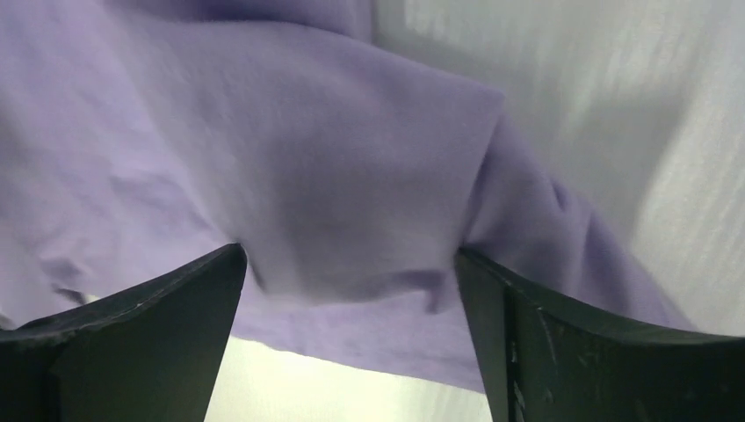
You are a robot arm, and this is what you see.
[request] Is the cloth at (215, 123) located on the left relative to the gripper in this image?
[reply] yes
